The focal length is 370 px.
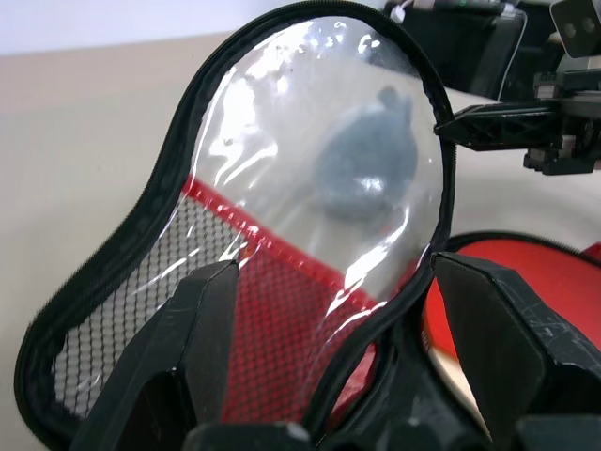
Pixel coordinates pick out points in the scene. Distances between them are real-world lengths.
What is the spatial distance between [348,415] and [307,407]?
0.017 meters

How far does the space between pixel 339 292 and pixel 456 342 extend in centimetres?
8.9

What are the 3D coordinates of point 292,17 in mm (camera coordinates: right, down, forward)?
(-5, -109, 190)

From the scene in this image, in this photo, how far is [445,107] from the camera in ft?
0.740

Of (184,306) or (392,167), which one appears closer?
(184,306)

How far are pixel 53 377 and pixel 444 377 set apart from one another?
6.16 inches

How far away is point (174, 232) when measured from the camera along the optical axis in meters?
0.163

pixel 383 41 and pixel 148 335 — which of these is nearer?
pixel 148 335

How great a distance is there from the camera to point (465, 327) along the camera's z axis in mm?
86

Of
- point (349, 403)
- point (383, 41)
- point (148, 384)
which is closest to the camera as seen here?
point (148, 384)

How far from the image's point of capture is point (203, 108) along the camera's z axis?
178 millimetres

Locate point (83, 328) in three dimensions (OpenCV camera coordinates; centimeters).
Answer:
(-8.3, 3.8, 13.8)

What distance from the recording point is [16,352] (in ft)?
0.514

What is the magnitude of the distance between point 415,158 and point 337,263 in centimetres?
8.7

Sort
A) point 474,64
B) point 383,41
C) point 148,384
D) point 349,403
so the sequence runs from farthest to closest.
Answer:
point 474,64 > point 383,41 > point 349,403 > point 148,384

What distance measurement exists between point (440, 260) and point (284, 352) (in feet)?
0.265

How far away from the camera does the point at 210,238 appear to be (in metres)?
0.169

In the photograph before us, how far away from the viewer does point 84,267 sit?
14.1 cm

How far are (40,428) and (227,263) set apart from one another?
0.088 metres

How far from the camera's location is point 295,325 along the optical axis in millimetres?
161

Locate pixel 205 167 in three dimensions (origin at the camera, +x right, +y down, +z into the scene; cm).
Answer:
(-4.7, -2.9, 18.0)

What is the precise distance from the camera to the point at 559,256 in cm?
25.0

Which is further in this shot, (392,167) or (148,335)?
(392,167)
